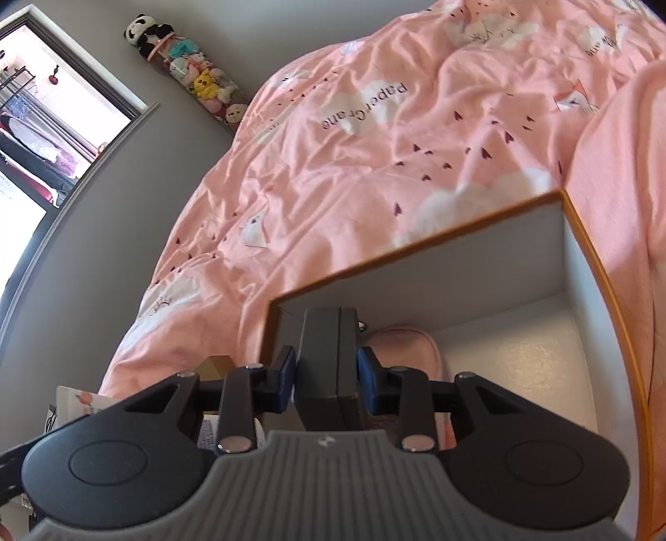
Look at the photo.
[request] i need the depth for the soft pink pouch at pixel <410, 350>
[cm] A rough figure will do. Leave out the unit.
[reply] 23
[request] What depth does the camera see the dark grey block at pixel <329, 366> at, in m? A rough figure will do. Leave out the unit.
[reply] 0.13
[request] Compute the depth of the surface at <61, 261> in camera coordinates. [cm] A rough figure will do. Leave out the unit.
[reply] 102
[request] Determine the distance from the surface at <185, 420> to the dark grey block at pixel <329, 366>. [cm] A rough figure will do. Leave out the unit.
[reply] 8
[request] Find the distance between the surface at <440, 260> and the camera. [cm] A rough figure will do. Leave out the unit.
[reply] 19
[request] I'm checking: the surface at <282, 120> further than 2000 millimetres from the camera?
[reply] nope
